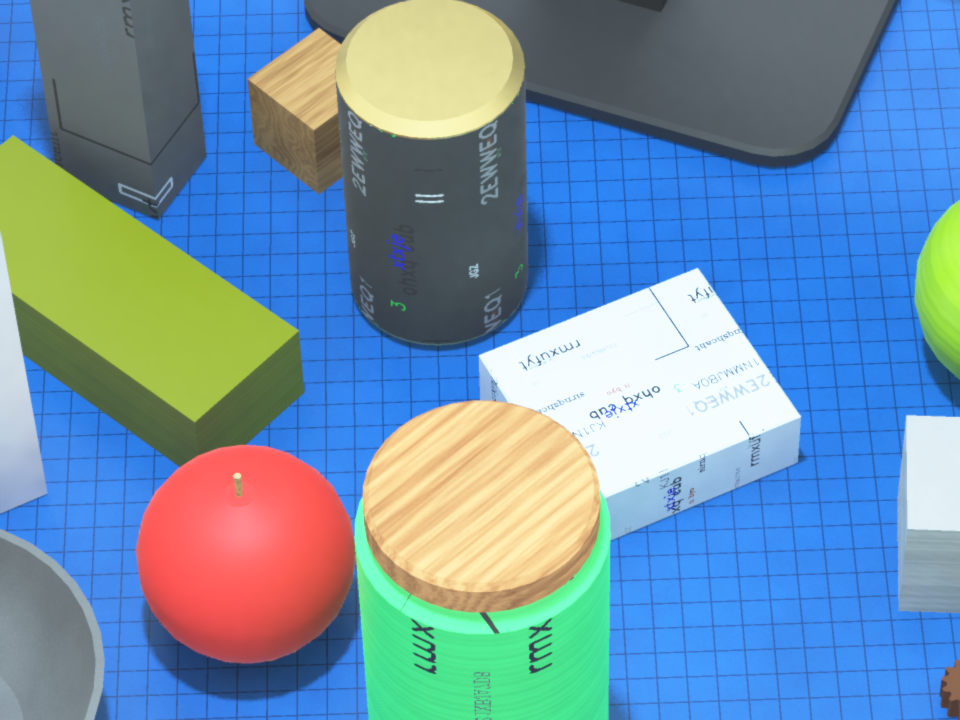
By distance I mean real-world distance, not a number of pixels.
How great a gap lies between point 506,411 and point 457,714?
0.10 m

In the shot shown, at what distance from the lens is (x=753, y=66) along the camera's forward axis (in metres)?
1.50

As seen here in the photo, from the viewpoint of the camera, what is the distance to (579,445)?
1.21 metres

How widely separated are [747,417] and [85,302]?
0.24 m

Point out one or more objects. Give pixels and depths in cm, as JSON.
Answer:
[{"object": "block", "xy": [137, 317], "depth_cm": 139.2}, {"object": "cube", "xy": [300, 111], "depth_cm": 145.1}]

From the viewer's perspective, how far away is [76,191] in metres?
1.43

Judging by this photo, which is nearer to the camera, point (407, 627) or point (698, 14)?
point (407, 627)

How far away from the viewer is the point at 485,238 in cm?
138.3

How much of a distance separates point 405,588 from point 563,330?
0.22 metres

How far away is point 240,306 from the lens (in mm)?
1394

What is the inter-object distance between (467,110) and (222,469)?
150 millimetres

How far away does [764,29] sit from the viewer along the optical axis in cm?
150.9

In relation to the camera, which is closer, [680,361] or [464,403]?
[464,403]

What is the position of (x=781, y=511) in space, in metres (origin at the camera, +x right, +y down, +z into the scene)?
(0.107, 0.054, 1.378)

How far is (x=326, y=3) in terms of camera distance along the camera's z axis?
152.2cm

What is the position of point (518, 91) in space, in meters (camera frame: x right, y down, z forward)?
(0.013, -0.093, 1.346)

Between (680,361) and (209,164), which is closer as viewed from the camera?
(680,361)

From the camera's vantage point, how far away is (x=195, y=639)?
1309 millimetres
